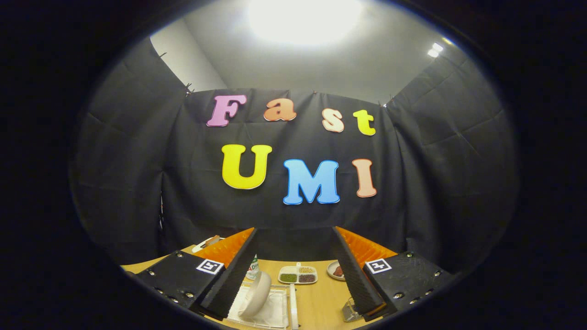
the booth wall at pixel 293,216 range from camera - 85.0 cm
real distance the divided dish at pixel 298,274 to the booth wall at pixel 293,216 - 41.5 cm
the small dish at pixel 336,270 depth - 49.3 cm
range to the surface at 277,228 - 81.8 cm
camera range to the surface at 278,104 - 106.8 cm
